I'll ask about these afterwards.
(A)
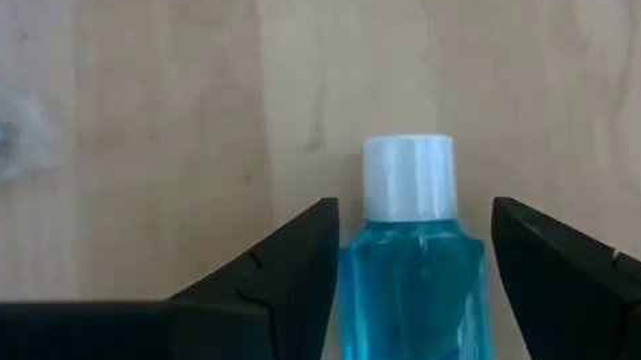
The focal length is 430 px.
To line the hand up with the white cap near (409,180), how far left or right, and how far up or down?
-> 0.1 inches left, 0.6 inches up.
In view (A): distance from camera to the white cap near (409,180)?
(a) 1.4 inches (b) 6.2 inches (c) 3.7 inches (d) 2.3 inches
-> c
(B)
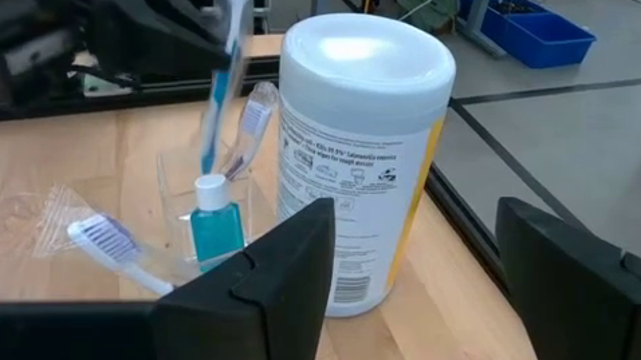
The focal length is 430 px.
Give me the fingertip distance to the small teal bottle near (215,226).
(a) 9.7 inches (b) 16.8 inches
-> a
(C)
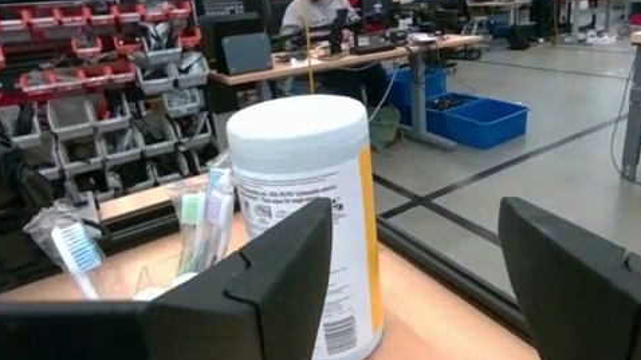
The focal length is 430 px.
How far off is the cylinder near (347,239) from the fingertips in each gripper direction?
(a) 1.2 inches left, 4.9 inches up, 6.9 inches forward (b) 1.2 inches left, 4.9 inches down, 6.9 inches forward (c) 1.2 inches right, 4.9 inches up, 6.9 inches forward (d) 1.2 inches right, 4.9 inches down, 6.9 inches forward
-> b
